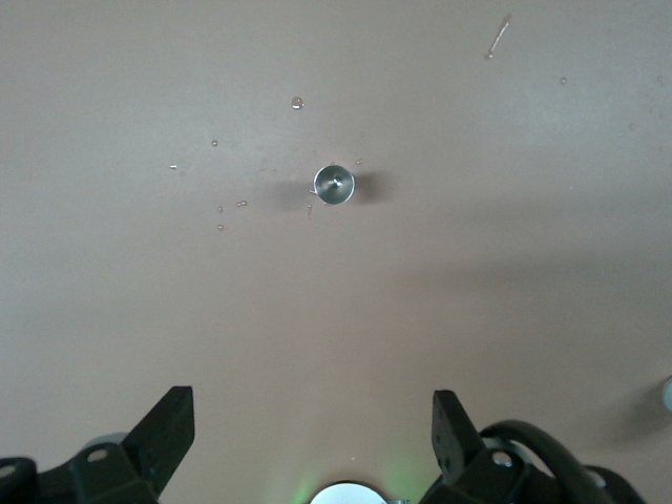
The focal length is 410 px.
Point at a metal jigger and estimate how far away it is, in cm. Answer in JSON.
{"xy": [334, 183], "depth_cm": 50.3}
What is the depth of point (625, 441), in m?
0.67
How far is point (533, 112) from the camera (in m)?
0.57
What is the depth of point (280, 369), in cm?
66.9
